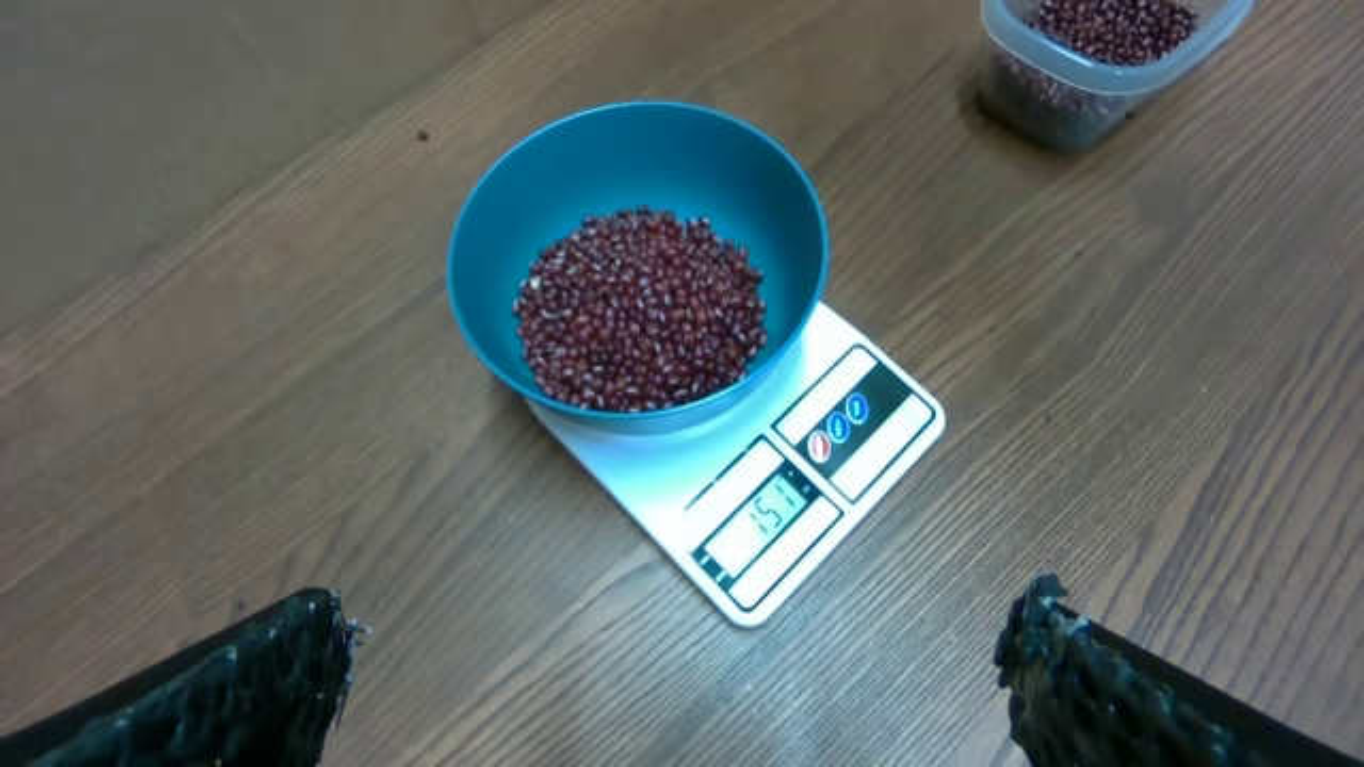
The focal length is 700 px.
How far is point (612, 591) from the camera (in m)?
0.338
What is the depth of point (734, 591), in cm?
31.9
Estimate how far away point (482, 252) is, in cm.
32.6
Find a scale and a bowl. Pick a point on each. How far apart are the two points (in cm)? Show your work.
Scale: at (747, 488), depth ≈ 33.6 cm
Bowl: at (666, 156), depth ≈ 35.6 cm
Offset in the image plane ≈ 17.3 cm
Depth offset = 35.6 - 33.6 = 2.0 cm
Total distance = √(offset in the image plane² + depth offset²) = √(17.3² + 2.0²) = 17.4 cm
